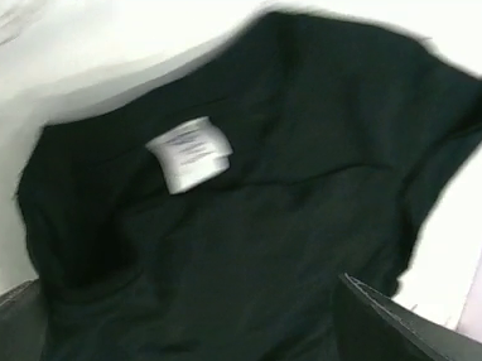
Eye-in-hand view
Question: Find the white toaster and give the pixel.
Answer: not in this picture

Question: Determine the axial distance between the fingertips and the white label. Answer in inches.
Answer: 4.2 inches

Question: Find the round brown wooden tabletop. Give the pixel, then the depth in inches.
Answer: not in the image

